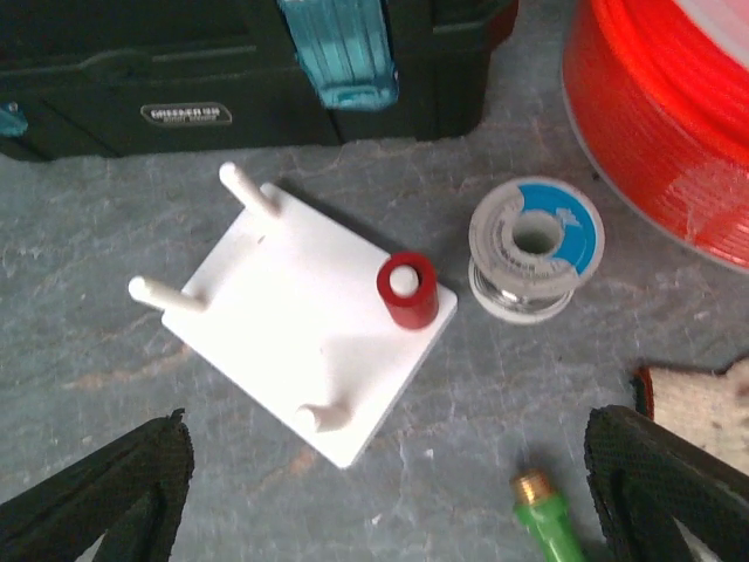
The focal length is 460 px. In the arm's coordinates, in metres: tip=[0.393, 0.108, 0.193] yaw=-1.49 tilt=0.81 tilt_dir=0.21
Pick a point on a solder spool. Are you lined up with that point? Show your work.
Solder spool: pixel (536, 231)
Where the gripper would land if it went straight down: (424, 436)
Gap right in the image ≈ 0.063 m
Gap up in the image ≈ 0.097 m
Image right, in the arm's axes = (cos(yaw), sin(yaw)) = (cos(-1.49), sin(-1.49)) = (0.081, -0.997)
Image up, in the arm's axes = (-sin(yaw), cos(yaw)) = (0.997, 0.081)
Move = gap right × image right + gap up × image up = 0.063 × (0.081, -0.997) + 0.097 × (0.997, 0.081) = (0.102, -0.055) m
Target = tip + move = (0.393, 0.108) + (0.102, -0.055) = (0.495, 0.053) m
Distance to move = √(0.102² + (-0.055)²) = 0.116 m
Lined up (within 0.02 m)? 0.116 ≥ 0.02, so no
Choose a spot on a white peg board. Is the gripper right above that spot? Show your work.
White peg board: pixel (297, 327)
Where the gripper would land if it went straight down: (424, 436)
Gap right in the image ≈ -0.075 m
Gap up in the image ≈ 0.064 m
Image right, in the arm's axes = (cos(yaw), sin(yaw)) = (cos(-1.49), sin(-1.49)) = (0.081, -0.997)
Image up, in the arm's axes = (-sin(yaw), cos(yaw)) = (0.997, 0.081)
Move = gap right × image right + gap up × image up = -0.075 × (0.081, -0.997) + 0.064 × (0.997, 0.081) = (0.058, 0.080) m
Target = tip + move = (0.393, 0.108) + (0.058, 0.080) = (0.451, 0.188) m
Distance to move = √(0.058² + 0.080²) = 0.099 m
Lined up (within 0.02 m)? 0.099 ≥ 0.02, so no
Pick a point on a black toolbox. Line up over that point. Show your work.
Black toolbox: pixel (97, 76)
Where the gripper would land if it went straight down: (424, 436)
Gap right in the image ≈ -0.166 m
Gap up in the image ≈ 0.186 m
Image right, in the arm's axes = (cos(yaw), sin(yaw)) = (cos(-1.49), sin(-1.49)) = (0.081, -0.997)
Image up, in the arm's axes = (-sin(yaw), cos(yaw)) = (0.997, 0.081)
Move = gap right × image right + gap up × image up = -0.166 × (0.081, -0.997) + 0.186 × (0.997, 0.081) = (0.172, 0.181) m
Target = tip + move = (0.393, 0.108) + (0.172, 0.181) = (0.565, 0.289) m
Distance to move = √(0.172² + 0.181²) = 0.250 m
Lined up already (within 0.02 m)? 0.250 ≥ 0.02, so no
